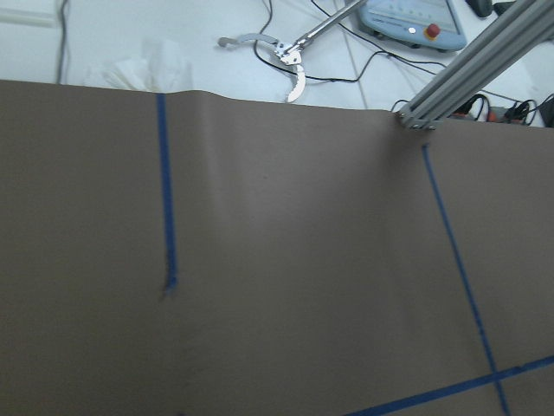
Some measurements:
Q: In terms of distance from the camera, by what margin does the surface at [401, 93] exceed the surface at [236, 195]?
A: 0.360m
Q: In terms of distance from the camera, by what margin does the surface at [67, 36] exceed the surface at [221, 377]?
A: 0.203m
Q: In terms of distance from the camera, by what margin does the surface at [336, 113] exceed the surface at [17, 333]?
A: 0.248m
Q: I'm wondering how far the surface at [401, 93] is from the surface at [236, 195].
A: 0.524m
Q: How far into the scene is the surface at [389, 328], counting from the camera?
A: 0.484m
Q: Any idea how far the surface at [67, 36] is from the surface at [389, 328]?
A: 0.607m
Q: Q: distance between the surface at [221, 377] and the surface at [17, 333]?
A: 0.183m
